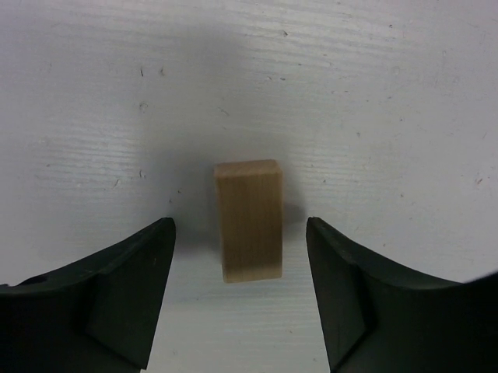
Along whichever side is longest, how long is the pale tan wooden block (m)?
0.059

Depth estimate for the pale tan wooden block, please. Use m.
0.131

Quick check: width of the pale tan wooden block (m)?
0.028

